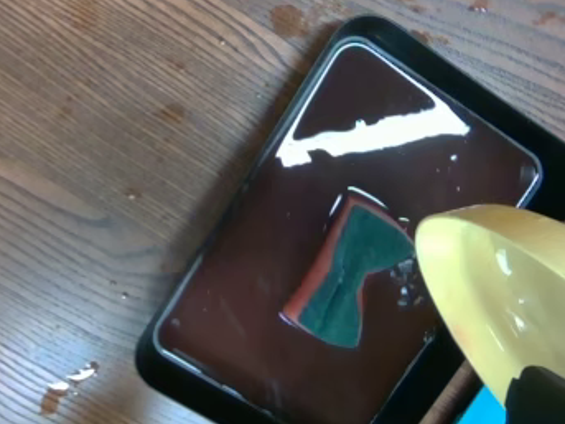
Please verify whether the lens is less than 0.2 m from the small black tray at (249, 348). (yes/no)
No.
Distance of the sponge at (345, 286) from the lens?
Maybe 0.376 m.
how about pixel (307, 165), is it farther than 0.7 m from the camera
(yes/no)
No.
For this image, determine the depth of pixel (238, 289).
Approximately 0.370 m.
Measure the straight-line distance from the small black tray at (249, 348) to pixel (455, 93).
0.223 m
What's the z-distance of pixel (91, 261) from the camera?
About 0.360 m.
